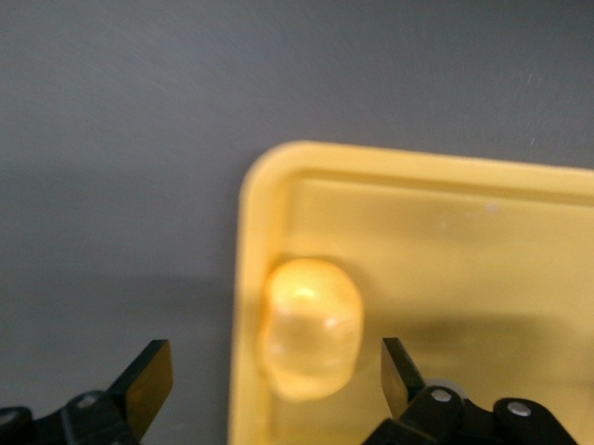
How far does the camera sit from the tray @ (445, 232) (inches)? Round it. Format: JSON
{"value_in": 9}
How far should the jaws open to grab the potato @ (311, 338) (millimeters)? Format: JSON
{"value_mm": 63}
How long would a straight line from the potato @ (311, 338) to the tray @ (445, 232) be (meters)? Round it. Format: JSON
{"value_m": 0.11}
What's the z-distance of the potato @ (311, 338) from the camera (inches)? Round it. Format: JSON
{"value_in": 8}
